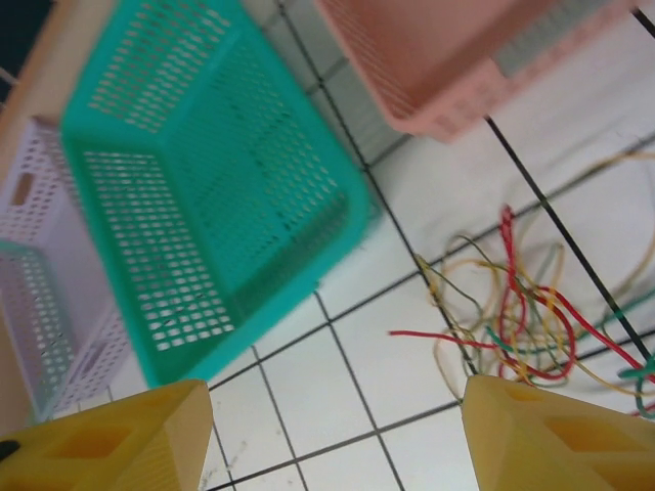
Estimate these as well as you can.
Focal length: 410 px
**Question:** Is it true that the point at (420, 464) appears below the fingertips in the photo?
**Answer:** yes

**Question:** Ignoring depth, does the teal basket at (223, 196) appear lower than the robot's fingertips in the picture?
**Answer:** no

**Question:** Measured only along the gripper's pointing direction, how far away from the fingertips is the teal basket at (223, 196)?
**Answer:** approximately 14.0 inches

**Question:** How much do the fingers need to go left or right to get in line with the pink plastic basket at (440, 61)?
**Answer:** right by 3.3 inches

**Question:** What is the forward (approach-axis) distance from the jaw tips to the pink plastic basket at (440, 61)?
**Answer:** approximately 10.8 inches

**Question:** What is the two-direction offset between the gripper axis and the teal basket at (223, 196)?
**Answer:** left by 4.6 inches, then down by 2.9 inches

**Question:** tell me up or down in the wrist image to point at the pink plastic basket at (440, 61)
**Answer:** up

